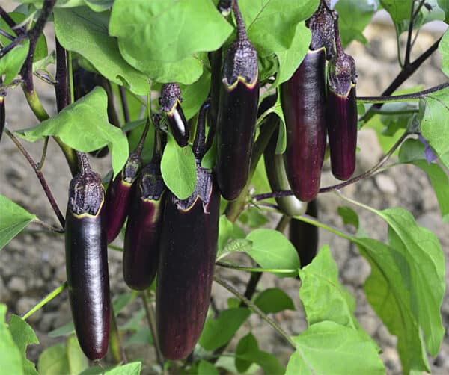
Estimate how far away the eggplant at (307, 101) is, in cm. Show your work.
Edges: (322, 0), (303, 202)
Real span ≈ 14.9 cm
Apparent span = √((322 - 303)² + (202 - 0)²) = 203 px
Focal length ≈ 1290 px
Depth = focal length × real span / apparent span = 1290 × 14.9 / 203 = 94.7 cm
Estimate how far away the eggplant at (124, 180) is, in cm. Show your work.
Edges: (147, 118), (110, 243)
Real span ≈ 10.0 cm
Apparent span = √((147 - 110)² + (243 - 118)²) = 130 px
Depth = focal length × real span / apparent span = 1290 × 10.0 / 130 = 99.2 cm
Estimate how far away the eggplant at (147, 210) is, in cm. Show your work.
Edges: (155, 129), (140, 290)
Real span ≈ 12.4 cm
Apparent span = √((155 - 140)² + (290 - 129)²) = 162 px
Depth = focal length × real span / apparent span = 1290 × 12.4 / 162 = 98.7 cm
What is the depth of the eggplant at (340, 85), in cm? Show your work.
Edges: (336, 11), (336, 178)
Real span ≈ 12.4 cm
Apparent span = 178 - 11 = 167 px
Depth = focal length × real span / apparent span = 1290 × 12.4 / 167 = 95.8 cm
